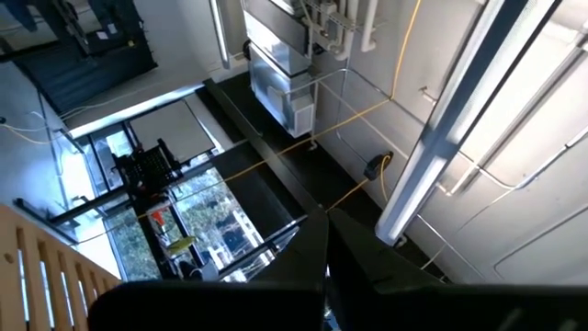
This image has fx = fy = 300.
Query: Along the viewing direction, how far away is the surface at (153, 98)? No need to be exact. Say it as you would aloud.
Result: four hundred one centimetres
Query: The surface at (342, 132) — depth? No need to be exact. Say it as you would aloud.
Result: three hundred seventy-four centimetres
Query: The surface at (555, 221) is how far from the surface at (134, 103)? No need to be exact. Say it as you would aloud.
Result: four hundred fifty-eight centimetres
